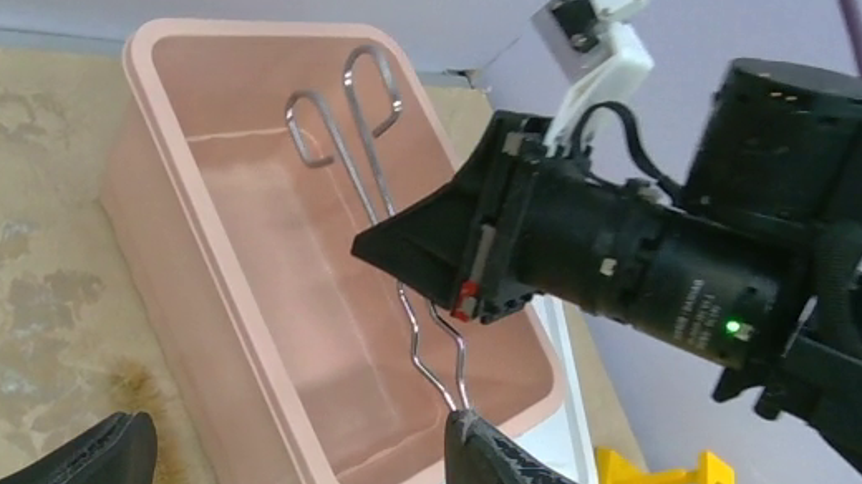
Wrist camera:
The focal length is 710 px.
To put the forceps at [368, 151] where the bin at [184, 232] is, should it go right or left in the photo?
A. right
B. left
B
Which direction on screen, down or up, brings the forceps at [368, 151] to the bin at [184, 232]?
A. up
B. down
B
